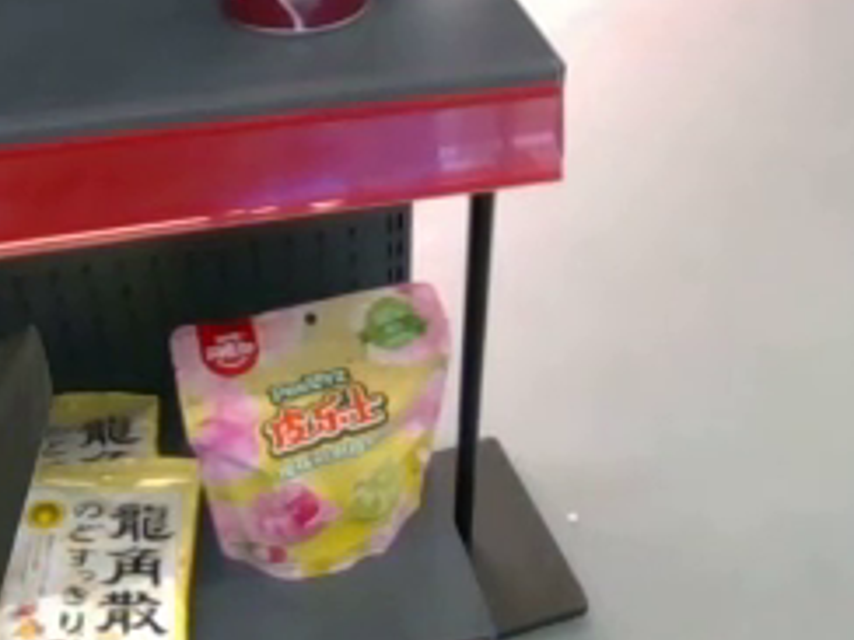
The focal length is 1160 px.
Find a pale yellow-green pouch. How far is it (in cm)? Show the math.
Position in the image: (313, 428)
Edge pixels: (202, 463), (442, 411)
Apparent size = sqrt((442 - 202)**2 + (463 - 411)**2) = 246 px
True size ~ 16.6 cm
Depth = focal length * true size / apparent size = 1160 * 16.6 / 246 = 78.3 cm
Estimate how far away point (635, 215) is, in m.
2.109
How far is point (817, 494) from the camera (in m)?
1.655
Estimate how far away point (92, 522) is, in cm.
82.9
